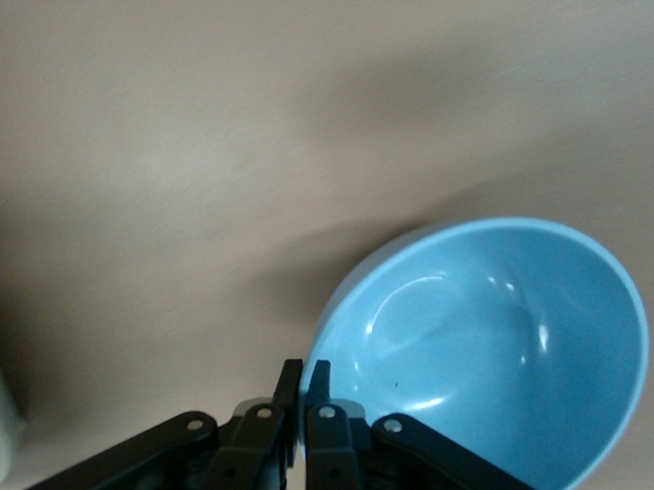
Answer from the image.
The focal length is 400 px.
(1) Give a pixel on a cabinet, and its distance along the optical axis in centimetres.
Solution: No cabinet in view
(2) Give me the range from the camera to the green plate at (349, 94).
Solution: Not found
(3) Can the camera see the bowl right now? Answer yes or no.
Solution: Yes
